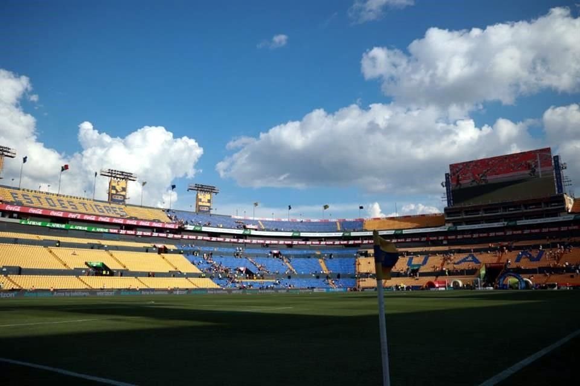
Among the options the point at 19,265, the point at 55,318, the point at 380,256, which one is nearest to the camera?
the point at 380,256

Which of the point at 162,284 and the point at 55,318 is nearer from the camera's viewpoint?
the point at 55,318

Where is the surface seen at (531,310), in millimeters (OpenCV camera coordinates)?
(13652, 6647, 23469)

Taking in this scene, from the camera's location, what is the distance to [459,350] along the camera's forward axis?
34.8 feet

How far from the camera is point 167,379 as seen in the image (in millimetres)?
7766

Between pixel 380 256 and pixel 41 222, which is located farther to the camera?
pixel 41 222

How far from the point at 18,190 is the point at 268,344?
83.0m

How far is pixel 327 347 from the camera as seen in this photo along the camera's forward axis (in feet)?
37.5

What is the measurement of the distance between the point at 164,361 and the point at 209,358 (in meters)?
1.02

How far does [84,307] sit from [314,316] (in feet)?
59.3

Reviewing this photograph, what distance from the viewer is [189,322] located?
19.2 meters

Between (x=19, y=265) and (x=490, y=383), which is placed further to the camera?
(x=19, y=265)

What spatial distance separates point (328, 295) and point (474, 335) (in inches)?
1898

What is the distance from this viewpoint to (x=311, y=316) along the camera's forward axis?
73.8 feet

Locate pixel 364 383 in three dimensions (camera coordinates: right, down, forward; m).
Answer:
(1.31, 3.35, 7.30)

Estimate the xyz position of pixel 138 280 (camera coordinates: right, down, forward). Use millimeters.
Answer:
(-26900, 15517, 73750)

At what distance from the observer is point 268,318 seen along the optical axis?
2155 centimetres

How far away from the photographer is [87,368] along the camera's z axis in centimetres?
874

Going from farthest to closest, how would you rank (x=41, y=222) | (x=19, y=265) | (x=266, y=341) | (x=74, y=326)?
(x=41, y=222) > (x=19, y=265) > (x=74, y=326) > (x=266, y=341)

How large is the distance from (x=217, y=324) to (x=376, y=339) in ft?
26.7

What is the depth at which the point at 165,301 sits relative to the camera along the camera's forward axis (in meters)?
40.8

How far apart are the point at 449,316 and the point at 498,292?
38.3 meters

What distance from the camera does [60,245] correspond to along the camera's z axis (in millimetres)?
74312
